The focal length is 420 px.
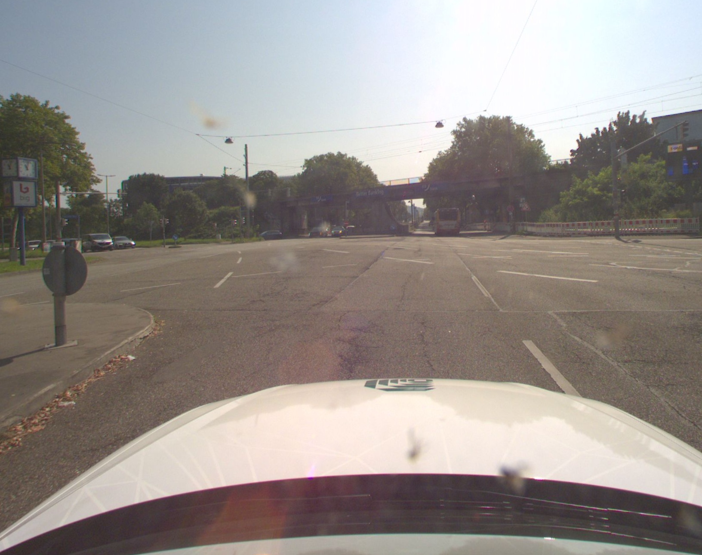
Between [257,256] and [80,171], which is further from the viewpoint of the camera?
[80,171]

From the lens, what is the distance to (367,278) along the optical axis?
11.4m

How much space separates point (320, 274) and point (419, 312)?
5828 millimetres

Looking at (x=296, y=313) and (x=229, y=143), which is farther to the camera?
(x=229, y=143)

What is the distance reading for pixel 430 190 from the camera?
168ft

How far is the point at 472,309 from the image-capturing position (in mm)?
7048

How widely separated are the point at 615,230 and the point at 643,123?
31542 millimetres

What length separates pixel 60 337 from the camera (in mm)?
5481

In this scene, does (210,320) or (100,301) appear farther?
(100,301)

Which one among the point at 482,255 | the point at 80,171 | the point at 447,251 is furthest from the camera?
the point at 80,171

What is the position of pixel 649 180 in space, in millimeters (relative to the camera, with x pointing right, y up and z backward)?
(25064, 7936, -31892)

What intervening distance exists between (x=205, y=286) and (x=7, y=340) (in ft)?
17.0

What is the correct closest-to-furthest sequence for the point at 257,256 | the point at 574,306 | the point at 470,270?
the point at 574,306 < the point at 470,270 < the point at 257,256

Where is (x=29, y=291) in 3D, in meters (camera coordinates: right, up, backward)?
(-8.99, -0.28, -12.97)

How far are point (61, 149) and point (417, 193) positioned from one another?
134ft

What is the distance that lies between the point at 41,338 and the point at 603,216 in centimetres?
3472

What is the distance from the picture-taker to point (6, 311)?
27.4 ft

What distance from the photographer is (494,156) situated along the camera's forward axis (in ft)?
244

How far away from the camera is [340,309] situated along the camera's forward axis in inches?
301

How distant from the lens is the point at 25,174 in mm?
22134

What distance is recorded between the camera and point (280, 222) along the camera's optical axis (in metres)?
74.8

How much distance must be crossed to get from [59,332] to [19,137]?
1738 inches

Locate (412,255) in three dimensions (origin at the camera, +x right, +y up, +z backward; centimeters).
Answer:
(256, 89, -1689)
